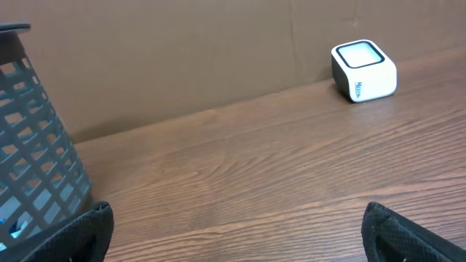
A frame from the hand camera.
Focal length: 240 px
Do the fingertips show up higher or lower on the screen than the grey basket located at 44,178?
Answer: The fingertips are lower in the photo.
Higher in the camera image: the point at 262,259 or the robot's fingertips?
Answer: In the camera image, the robot's fingertips appear higher than the point at 262,259.
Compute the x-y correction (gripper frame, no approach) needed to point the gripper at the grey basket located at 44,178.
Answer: To line the gripper up with the grey basket located at 44,178 in its own frame, it should move 24.4 centimeters to the left and 11.5 centimeters down.
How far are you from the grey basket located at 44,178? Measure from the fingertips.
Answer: Distance from the claw tips to the grey basket located at 44,178 is estimated at 32.0 centimeters.
